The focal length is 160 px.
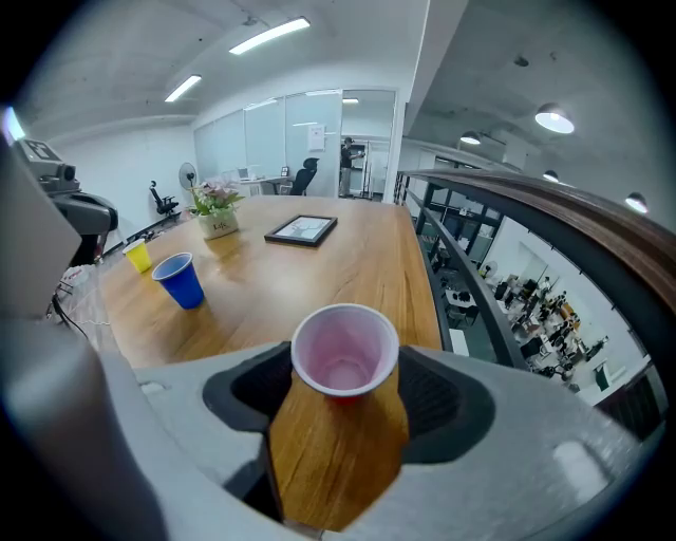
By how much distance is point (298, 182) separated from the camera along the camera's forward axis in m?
2.291

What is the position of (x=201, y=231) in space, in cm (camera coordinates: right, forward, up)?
(-53.7, 48.6, 12.8)

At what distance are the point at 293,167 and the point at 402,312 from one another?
3.612m

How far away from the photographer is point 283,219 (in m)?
0.572

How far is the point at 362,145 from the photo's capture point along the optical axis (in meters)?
4.162

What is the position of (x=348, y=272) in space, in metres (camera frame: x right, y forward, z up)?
(0.013, 0.327, -0.014)

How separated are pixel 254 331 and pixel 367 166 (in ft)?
17.730

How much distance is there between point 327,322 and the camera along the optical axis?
11.3cm

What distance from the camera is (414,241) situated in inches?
18.45

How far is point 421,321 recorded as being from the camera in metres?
0.230

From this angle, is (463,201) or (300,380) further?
(463,201)

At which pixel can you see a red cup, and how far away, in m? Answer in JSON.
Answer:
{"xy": [345, 355], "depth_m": 0.119}

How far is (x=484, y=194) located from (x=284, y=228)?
1.798ft

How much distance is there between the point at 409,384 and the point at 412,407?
0.013 meters

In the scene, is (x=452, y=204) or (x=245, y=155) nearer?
(x=245, y=155)

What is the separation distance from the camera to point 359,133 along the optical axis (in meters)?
3.642

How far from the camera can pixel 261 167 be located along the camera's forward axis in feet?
8.306

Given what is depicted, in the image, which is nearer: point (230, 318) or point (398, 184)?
point (230, 318)
